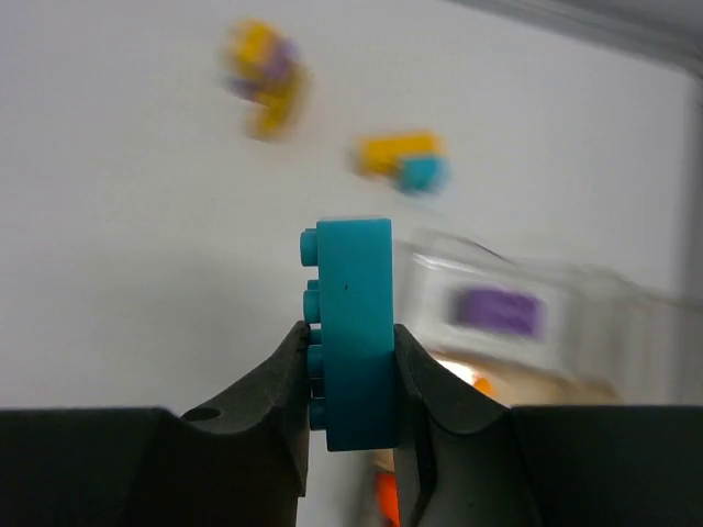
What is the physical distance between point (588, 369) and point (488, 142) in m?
0.21

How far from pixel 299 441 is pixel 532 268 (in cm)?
32.6

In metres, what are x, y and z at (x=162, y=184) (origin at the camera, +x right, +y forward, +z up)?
(-0.158, 0.349, 0.066)

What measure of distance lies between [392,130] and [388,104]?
24mm

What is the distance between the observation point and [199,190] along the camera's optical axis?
0.35 m

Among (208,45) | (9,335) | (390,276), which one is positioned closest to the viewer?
(390,276)

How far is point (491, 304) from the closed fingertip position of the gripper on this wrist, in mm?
202

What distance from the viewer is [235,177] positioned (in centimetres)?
35.6

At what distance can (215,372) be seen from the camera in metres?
0.33

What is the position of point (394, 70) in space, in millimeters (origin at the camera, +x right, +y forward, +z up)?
(34, 385, 175)

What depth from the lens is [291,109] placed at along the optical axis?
14.53 inches

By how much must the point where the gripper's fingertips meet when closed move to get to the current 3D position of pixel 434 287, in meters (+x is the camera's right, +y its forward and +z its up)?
(0.067, 0.212, 0.006)

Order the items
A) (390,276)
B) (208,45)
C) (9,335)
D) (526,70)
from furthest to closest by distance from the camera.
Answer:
1. (526,70)
2. (208,45)
3. (9,335)
4. (390,276)

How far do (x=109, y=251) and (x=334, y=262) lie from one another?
0.965ft

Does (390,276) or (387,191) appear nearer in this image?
(390,276)

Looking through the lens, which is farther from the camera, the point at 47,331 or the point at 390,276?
the point at 47,331

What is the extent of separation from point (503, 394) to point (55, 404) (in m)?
0.35

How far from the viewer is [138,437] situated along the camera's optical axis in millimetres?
33

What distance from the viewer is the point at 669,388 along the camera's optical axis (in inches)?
14.56

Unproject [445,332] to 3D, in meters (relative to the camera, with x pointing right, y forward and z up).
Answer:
(0.073, 0.356, -0.054)

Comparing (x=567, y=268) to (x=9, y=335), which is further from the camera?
(x=567, y=268)

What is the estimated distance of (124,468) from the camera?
0.102 ft

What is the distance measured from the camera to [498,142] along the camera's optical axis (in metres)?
0.39

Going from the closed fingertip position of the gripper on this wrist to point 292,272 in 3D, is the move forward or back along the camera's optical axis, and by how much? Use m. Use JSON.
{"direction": "forward", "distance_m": 0.202}

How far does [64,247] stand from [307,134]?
8.39 inches

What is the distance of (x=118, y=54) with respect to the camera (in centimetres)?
36.0

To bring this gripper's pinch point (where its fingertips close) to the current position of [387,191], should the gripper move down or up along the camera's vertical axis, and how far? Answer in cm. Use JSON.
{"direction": "up", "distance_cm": 8.7}
